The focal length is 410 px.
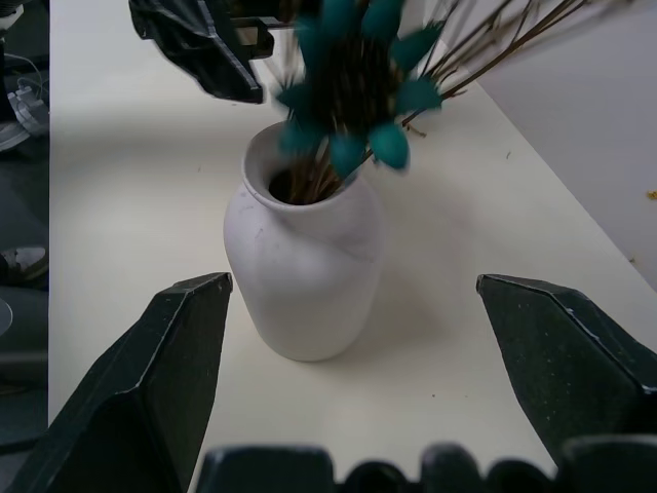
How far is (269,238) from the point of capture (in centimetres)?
15.2

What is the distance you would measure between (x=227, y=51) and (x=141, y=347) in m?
0.07

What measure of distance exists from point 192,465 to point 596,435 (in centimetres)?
6.8

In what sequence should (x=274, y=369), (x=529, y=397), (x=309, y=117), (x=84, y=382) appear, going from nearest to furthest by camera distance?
1. (x=84, y=382)
2. (x=529, y=397)
3. (x=309, y=117)
4. (x=274, y=369)

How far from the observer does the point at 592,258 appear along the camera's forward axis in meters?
0.29

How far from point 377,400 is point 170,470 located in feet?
0.60

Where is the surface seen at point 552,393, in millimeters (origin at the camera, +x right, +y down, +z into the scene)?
(42, 27, 75)

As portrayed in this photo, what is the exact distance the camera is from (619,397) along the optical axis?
60 mm

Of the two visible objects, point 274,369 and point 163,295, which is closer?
point 163,295

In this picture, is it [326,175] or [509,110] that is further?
[509,110]

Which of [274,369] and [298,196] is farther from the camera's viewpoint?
[274,369]

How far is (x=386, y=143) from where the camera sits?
0.330 ft

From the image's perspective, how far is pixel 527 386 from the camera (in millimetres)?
83

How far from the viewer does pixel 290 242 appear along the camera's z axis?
150 millimetres

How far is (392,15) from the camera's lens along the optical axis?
9.4 cm

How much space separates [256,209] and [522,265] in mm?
211

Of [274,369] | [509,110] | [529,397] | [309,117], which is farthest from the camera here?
[509,110]

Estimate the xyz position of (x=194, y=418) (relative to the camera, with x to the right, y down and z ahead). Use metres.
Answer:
(-0.024, 0.031, 0.074)

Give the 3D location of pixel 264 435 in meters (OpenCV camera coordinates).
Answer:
(-0.033, 0.103, 0.221)

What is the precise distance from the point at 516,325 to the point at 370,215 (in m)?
0.09

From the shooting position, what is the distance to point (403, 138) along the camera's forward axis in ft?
0.34

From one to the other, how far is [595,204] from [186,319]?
13.48 inches

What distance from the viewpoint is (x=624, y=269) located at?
0.939ft
